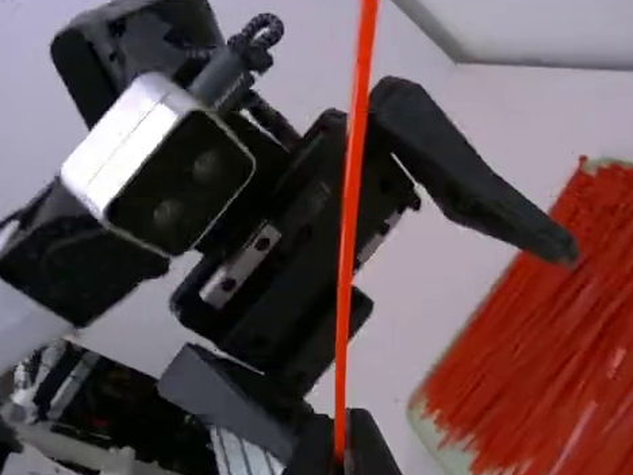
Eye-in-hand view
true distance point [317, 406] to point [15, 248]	58.2 cm
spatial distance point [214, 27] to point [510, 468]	45.7 cm
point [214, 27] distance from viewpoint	23.4 cm
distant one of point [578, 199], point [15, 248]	point [578, 199]
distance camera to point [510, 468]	48.4 cm
